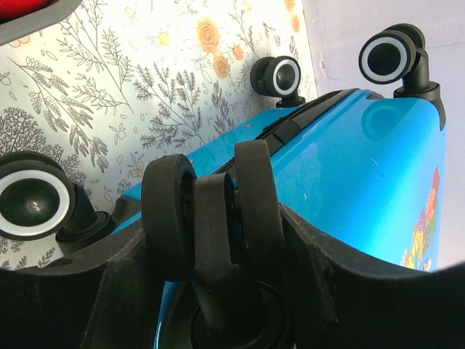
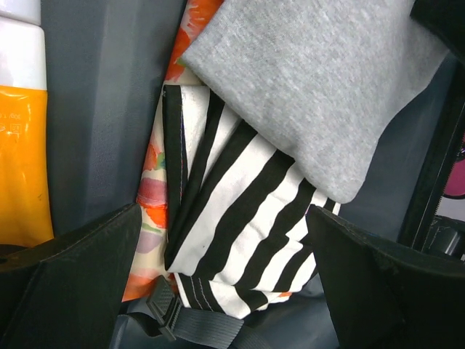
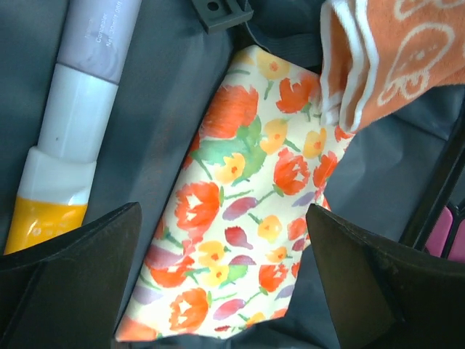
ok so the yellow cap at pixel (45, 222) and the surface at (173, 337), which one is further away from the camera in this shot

The surface at (173, 337).

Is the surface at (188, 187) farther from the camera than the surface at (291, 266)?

No.

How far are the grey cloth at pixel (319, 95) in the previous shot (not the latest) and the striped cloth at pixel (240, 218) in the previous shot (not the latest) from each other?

Approx. 95 mm.

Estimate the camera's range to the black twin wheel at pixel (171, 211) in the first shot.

Approx. 101 mm.

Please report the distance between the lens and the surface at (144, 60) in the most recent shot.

Approx. 160 mm.

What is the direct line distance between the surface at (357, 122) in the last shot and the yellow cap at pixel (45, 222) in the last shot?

Approx. 216 mm.

